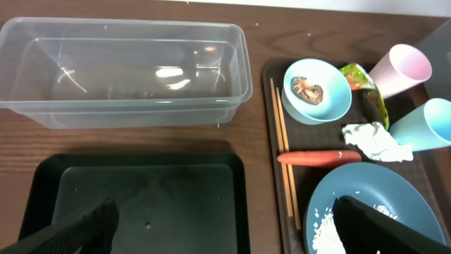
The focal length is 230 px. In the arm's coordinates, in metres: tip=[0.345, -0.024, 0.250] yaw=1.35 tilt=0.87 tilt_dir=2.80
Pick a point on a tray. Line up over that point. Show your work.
Tray: pixel (179, 196)
Where the gripper would land: (199, 220)
Offset right in the picture ≈ -0.031 m
Offset up in the picture ≈ 0.033 m
Picture right, in the arm's axes = (cos(yaw), sin(yaw)) = (cos(1.35), sin(1.35)) = (0.219, 0.976)
Picture up, in the arm's axes = (-sin(yaw), cos(yaw)) = (-0.976, 0.219)
Move = offset right · picture right + offset up · picture up = -0.031 · (0.219, 0.976) + 0.033 · (-0.976, 0.219) = (-0.039, -0.023) m
New position = tip + move = (0.345, -0.024) + (-0.039, -0.023) = (0.306, -0.047) m
Length of the move = √((-0.039)² + (-0.023)²) = 0.045 m
Lined up before the move (within 0.02 m)? 0.045 ≥ 0.02, so no
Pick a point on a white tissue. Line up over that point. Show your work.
White tissue: pixel (368, 136)
Where the gripper would land: (199, 220)
Offset right in the picture ≈ 0.280 m
Offset up in the picture ≈ 0.137 m
Picture right, in the arm's axes = (cos(yaw), sin(yaw)) = (cos(1.35), sin(1.35)) = (0.219, 0.976)
Picture up, in the arm's axes = (-sin(yaw), cos(yaw)) = (-0.976, 0.219)
Move = offset right · picture right + offset up · picture up = 0.280 · (0.219, 0.976) + 0.137 · (-0.976, 0.219) = (-0.072, 0.303) m
New position = tip + move = (0.345, -0.024) + (-0.072, 0.303) = (0.273, 0.279) m
Length of the move = √((-0.072)² + 0.303²) = 0.311 m
Lined up before the move (within 0.02 m)? 0.311 ≥ 0.02, so no
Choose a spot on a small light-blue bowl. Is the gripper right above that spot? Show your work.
Small light-blue bowl: pixel (323, 75)
Where the gripper would land: (199, 220)
Offset right in the picture ≈ 0.206 m
Offset up in the picture ≈ 0.245 m
Picture right, in the arm's axes = (cos(yaw), sin(yaw)) = (cos(1.35), sin(1.35)) = (0.219, 0.976)
Picture up, in the arm's axes = (-sin(yaw), cos(yaw)) = (-0.976, 0.219)
Move = offset right · picture right + offset up · picture up = 0.206 · (0.219, 0.976) + 0.245 · (-0.976, 0.219) = (-0.194, 0.255) m
New position = tip + move = (0.345, -0.024) + (-0.194, 0.255) = (0.151, 0.231) m
Length of the move = √((-0.194)² + 0.255²) = 0.320 m
Lined up (within 0.02 m)? 0.320 ≥ 0.02, so no
